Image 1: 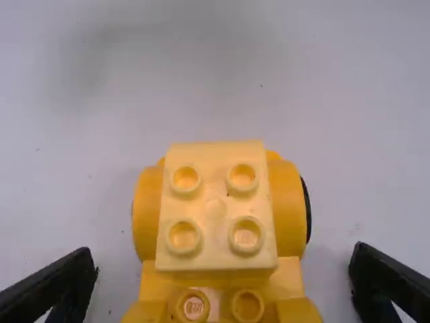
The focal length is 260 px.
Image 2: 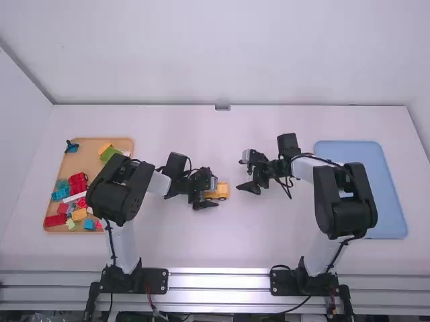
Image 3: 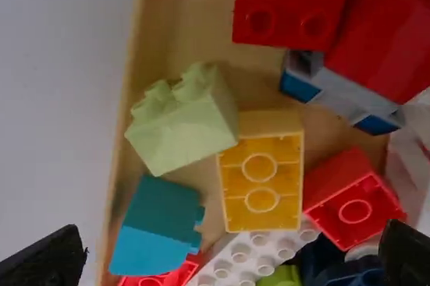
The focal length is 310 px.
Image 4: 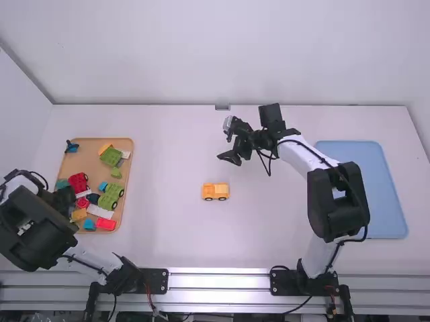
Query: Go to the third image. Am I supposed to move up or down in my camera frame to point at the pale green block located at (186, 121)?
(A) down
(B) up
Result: (B) up
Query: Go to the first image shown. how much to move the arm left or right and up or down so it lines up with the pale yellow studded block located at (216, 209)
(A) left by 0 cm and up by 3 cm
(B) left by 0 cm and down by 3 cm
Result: (A) left by 0 cm and up by 3 cm
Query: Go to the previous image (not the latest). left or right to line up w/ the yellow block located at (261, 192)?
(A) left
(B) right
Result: (B) right
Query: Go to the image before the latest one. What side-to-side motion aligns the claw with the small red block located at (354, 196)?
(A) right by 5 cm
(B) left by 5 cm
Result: (A) right by 5 cm
